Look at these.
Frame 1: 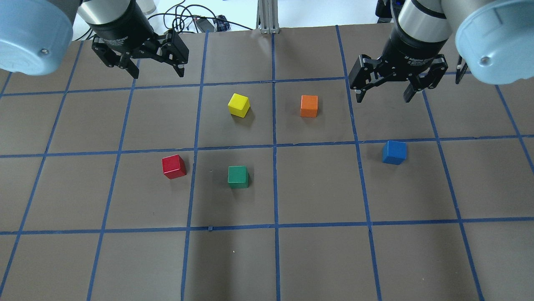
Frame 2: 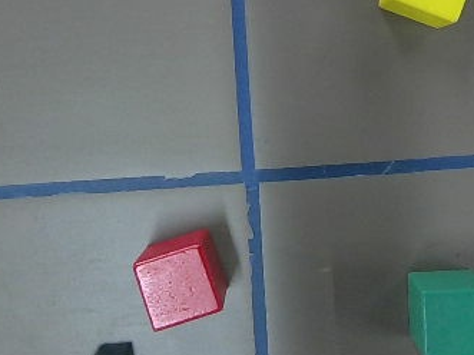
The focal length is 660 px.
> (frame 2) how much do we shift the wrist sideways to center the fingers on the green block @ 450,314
10.0 cm to the right.
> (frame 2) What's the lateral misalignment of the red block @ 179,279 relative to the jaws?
8.2 cm to the left.
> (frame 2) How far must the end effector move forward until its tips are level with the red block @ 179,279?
Approximately 27.4 cm.
